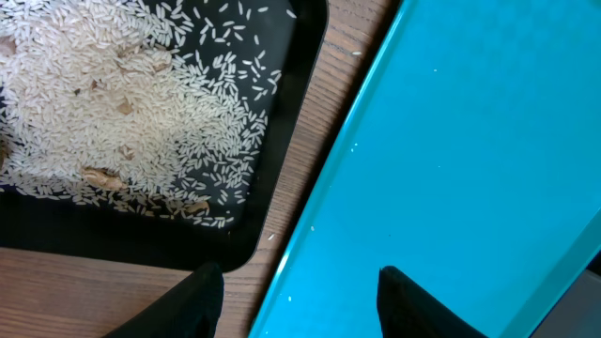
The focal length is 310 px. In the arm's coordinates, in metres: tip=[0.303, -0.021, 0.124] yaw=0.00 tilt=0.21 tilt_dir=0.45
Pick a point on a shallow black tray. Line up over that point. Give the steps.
Shallow black tray: at (47, 225)
Going straight down, the gripper lands at: (269, 165)
Gap right in the picture ≈ -0.140 m
Gap up in the picture ≈ -0.038 m
Picture right, in the arm's axes = (cos(yaw), sin(yaw)) = (cos(0.00), sin(0.00)) = (1.000, 0.000)
Picture up, in the arm's axes = (-sin(yaw), cos(yaw)) = (0.000, 1.000)
Move = gap right * picture right + gap up * picture up = -0.140 * (1.000, 0.000) + (-0.038) * (0.000, 1.000) = (-0.140, -0.038) m
Target = tip + move = (0.303, -0.021) + (-0.140, -0.038) = (0.163, -0.059) m
Distance to move = sqrt((-0.140)^2 + (-0.038)^2) = 0.145 m
Already lined up (within 0.02 m)? 0.145 >= 0.02, so no
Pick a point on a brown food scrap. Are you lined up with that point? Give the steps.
Brown food scrap: at (107, 182)
Going straight down, the gripper lands at: (269, 165)
Gap right in the picture ≈ -0.106 m
Gap up in the picture ≈ -0.016 m
Picture right, in the arm's axes = (cos(yaw), sin(yaw)) = (cos(0.00), sin(0.00)) = (1.000, 0.000)
Picture up, in the arm's axes = (-sin(yaw), cos(yaw)) = (0.000, 1.000)
Move = gap right * picture right + gap up * picture up = -0.106 * (1.000, 0.000) + (-0.016) * (0.000, 1.000) = (-0.106, -0.016) m
Target = tip + move = (0.303, -0.021) + (-0.106, -0.016) = (0.197, -0.037) m
Distance to move = sqrt((-0.106)^2 + (-0.016)^2) = 0.107 m
Lined up (within 0.02 m)? 0.107 >= 0.02, so no
